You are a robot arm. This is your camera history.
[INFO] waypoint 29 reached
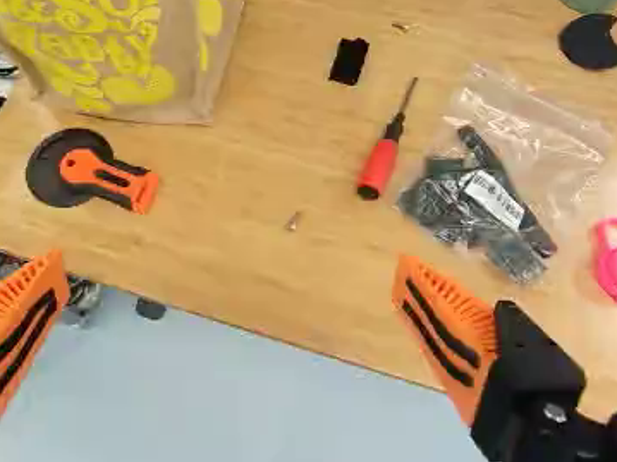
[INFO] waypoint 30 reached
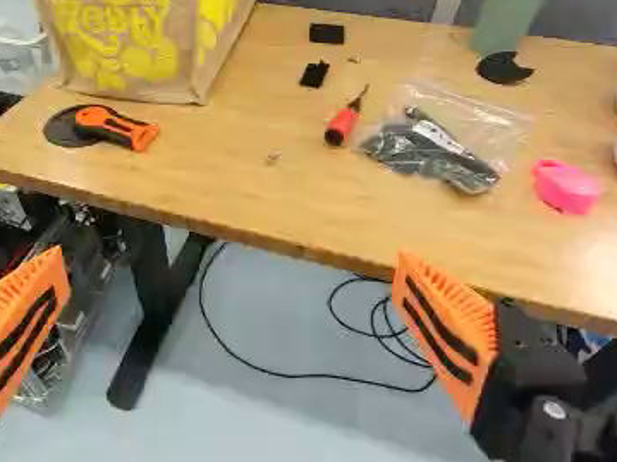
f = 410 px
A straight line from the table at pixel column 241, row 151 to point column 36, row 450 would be 77 cm long.
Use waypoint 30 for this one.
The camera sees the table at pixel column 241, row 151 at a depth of 46 cm.
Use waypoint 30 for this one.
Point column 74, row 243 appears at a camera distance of 76 cm.
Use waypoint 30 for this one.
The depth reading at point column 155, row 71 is 47 cm.
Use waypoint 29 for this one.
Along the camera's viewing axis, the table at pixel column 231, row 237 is 39 cm out.
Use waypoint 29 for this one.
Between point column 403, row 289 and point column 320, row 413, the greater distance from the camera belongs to point column 320, row 413.
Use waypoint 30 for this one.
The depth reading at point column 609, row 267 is 42 cm.
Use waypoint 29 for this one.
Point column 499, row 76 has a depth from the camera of 49 cm.
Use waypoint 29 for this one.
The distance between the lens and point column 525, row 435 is 12 cm.
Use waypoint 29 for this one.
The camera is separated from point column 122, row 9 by 28 cm.
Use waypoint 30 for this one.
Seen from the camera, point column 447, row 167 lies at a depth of 46 cm.
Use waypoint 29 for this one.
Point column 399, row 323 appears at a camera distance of 39 cm.
